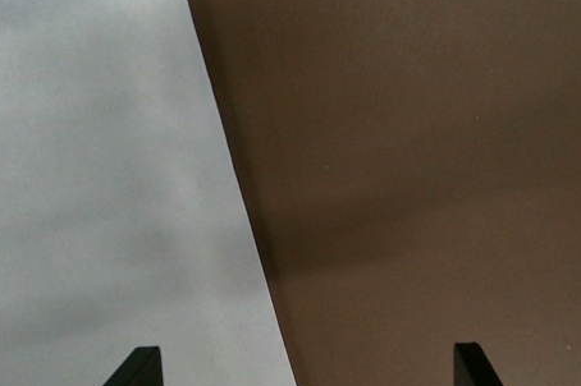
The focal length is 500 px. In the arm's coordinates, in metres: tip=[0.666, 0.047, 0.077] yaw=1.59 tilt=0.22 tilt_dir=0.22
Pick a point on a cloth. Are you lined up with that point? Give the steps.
Cloth: at (90, 231)
Where the gripper would land: (310, 239)
Error right in the picture ≈ -0.102 m
Error up in the picture ≈ 0.010 m
Picture right, in the arm's axes = (cos(yaw), sin(yaw)) = (cos(1.59), sin(1.59)) = (-0.019, 1.000)
Picture up, in the arm's axes = (-sin(yaw), cos(yaw)) = (-1.000, -0.019)
Move = error right × picture right + error up × picture up = -0.102 × (-0.019, 1.000) + 0.010 × (-1.000, -0.019) = (-0.008, -0.102) m
New position = tip + move = (0.666, 0.047) + (-0.008, -0.102) = (0.658, -0.055) m
Length of the move = √((-0.008)² + (-0.102)²) = 0.102 m
Lined up (within 0.02 m)? 0.102 ≥ 0.02, so no
